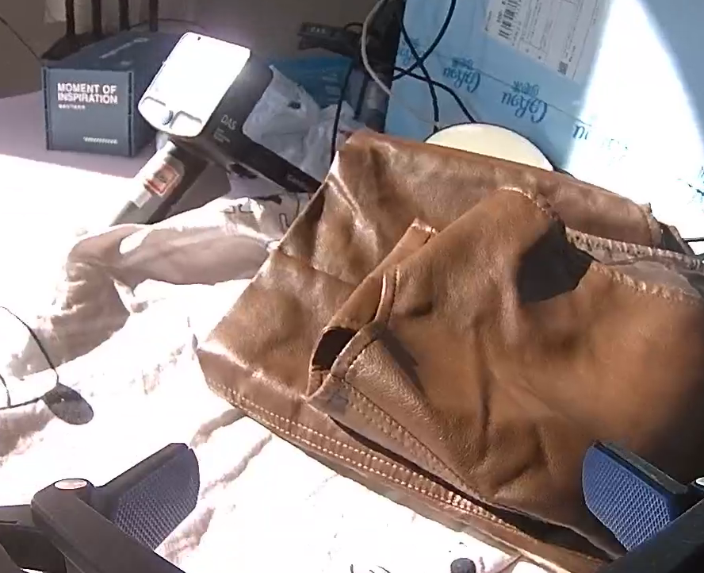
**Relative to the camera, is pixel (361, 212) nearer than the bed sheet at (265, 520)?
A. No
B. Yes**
A

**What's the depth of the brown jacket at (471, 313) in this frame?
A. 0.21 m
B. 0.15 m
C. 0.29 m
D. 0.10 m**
C

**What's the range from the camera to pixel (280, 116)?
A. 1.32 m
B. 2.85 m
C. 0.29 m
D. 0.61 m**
D

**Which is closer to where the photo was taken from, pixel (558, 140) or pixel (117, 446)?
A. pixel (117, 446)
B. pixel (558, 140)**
A

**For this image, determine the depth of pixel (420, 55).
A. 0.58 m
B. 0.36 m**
A

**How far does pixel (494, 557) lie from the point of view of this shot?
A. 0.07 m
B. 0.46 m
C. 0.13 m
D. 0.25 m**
D

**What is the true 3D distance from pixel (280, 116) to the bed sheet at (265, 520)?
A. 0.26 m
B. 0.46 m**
B

